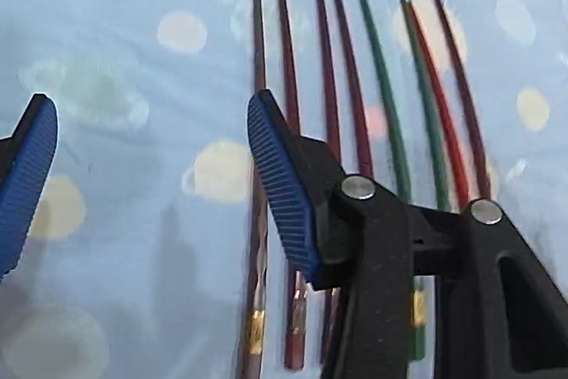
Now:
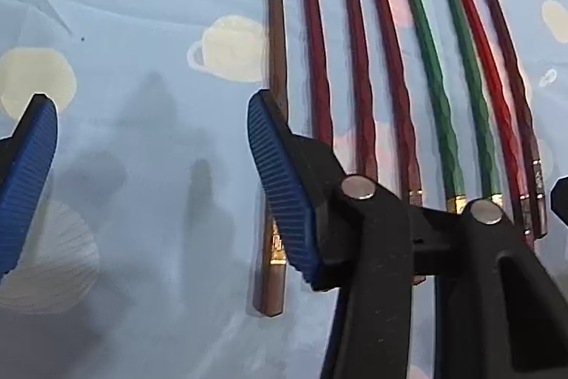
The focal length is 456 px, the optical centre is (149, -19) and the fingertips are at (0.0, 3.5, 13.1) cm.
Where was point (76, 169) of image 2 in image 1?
[84, 275]
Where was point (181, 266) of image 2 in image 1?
[171, 350]
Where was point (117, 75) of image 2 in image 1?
[120, 201]
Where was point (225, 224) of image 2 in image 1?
[211, 319]
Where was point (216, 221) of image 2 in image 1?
[203, 318]
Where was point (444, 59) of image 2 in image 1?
[415, 167]
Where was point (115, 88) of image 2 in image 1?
[119, 212]
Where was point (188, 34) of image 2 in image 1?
[183, 160]
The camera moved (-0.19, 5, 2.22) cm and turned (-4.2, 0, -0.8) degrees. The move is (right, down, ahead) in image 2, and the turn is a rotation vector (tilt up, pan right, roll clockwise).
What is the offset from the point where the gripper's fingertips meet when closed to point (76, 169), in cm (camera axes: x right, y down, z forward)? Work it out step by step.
Match in image 1: (84, 275)
Lens distortion: too large to triangulate
Depth by eye: about 15.8 cm
Right of the camera: about -2.7 cm
Down from the camera: about 7.0 cm
From the fingertips = (right, down, depth) - fingertips = (-2.7, 7.0, 15.8) - (0.0, 3.5, 13.1) = (-2.7, 3.5, 2.7) cm
Between the fingers? no
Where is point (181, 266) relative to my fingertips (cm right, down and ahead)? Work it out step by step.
Match in image 1: (171, 350)
Lens distortion: too large to triangulate
Depth by eye: about 13.7 cm
Right of the camera: about 1.1 cm
Down from the camera: about 10.0 cm
From the fingertips = (right, down, depth) - fingertips = (1.1, 10.0, 13.7) - (0.0, 3.5, 13.1) = (1.1, 6.5, 0.6) cm
Between the fingers? no
